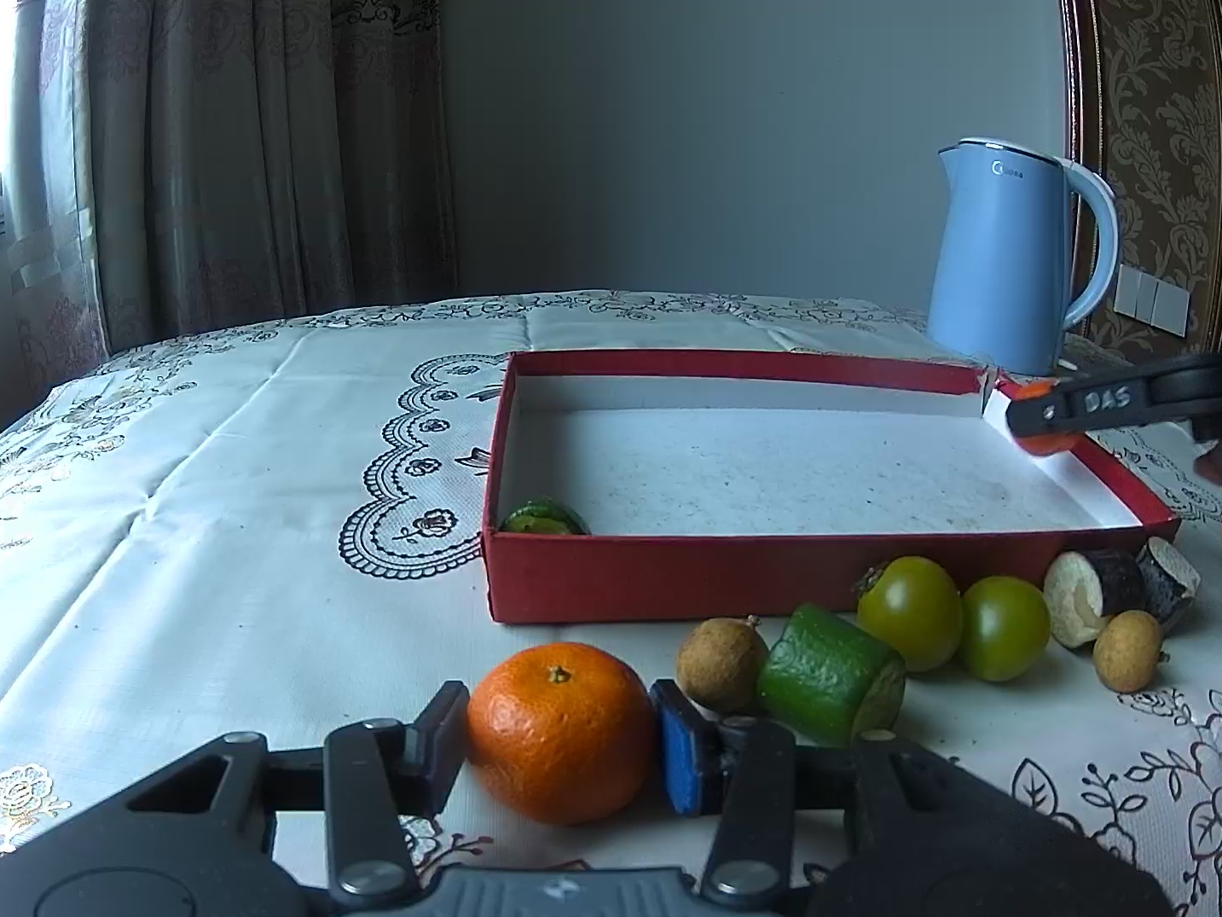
1. The tangerine seen at (561, 722) width (cm)?
4.0 cm.
2. How far is the tangerine seen at (561, 722) from the light blue electric kettle seen at (1002, 282) (cm)?
60.8 cm.
3. Is the tangerine seen at (561, 722) or the light blue electric kettle the nearer one?
The tangerine.
